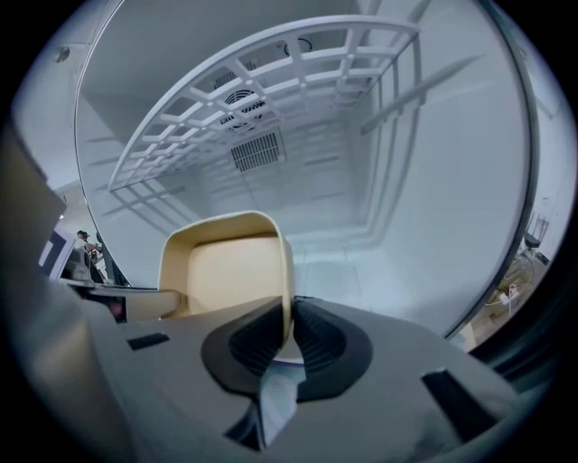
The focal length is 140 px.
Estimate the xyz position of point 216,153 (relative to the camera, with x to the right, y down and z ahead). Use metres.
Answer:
(-0.142, -0.148, 0.226)

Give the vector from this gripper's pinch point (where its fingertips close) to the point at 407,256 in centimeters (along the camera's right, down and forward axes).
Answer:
(12.6, -2.6, 0.4)

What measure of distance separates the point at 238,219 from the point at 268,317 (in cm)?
9.1

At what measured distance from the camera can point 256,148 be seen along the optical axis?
8.44 inches

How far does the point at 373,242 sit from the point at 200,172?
356 millimetres

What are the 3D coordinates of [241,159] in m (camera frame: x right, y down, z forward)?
(-0.088, -0.129, 0.227)

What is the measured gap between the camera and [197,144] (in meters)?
0.14

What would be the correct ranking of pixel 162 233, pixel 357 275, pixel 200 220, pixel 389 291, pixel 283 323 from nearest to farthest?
pixel 283 323
pixel 389 291
pixel 357 275
pixel 162 233
pixel 200 220

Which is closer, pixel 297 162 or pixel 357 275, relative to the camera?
pixel 357 275

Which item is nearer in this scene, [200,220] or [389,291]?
[389,291]

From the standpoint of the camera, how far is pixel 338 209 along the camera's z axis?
0.23 meters

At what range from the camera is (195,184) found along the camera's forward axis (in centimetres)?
26.3

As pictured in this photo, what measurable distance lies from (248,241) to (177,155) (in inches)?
6.68

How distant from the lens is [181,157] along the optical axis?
0.533 feet

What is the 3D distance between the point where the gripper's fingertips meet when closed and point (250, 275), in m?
0.04

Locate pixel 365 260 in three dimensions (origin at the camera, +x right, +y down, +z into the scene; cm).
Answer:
(11.0, 4.5, 18.1)

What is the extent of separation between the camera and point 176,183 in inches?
9.01

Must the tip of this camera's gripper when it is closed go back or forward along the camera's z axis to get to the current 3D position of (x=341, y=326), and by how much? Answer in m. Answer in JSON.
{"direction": "back", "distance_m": 0.049}

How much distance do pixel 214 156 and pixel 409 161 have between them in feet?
0.98

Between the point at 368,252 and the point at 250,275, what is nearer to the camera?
the point at 250,275

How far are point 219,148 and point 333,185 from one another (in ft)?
0.71

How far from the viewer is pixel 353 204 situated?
22.5 cm

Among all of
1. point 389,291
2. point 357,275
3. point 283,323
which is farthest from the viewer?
point 357,275

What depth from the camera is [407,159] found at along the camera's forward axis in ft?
0.27

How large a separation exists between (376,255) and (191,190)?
378 mm

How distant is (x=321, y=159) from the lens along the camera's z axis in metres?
0.20

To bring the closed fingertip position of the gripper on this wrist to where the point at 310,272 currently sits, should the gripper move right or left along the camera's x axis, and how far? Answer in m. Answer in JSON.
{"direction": "right", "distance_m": 0.040}
